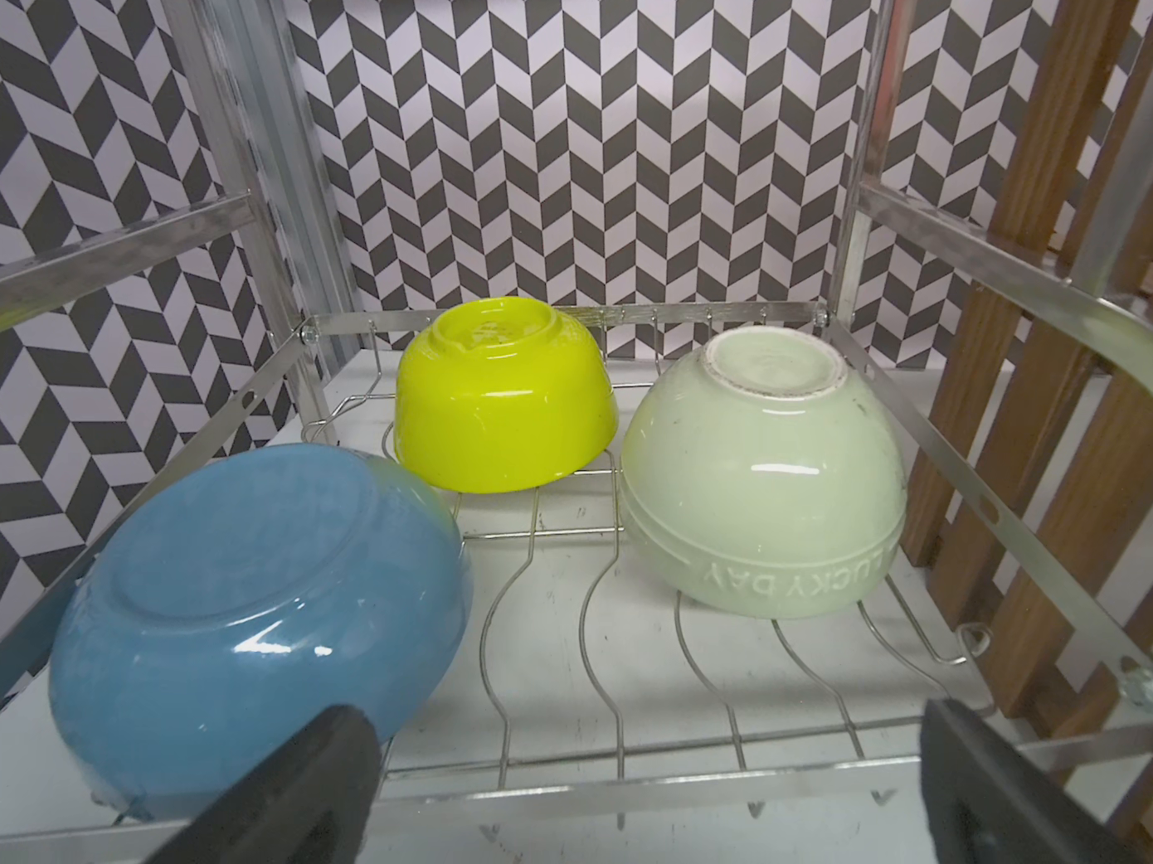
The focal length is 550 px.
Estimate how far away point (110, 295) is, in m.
0.309
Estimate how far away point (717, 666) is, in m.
0.230
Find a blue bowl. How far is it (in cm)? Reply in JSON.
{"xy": [254, 609], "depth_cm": 15.4}
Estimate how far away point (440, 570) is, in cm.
18.5
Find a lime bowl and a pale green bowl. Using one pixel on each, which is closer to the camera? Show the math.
Lime bowl: at (500, 402), depth ≈ 25.3 cm
Pale green bowl: at (763, 472), depth ≈ 19.1 cm
Compare the depths: 19.1 < 25.3
Closer: pale green bowl
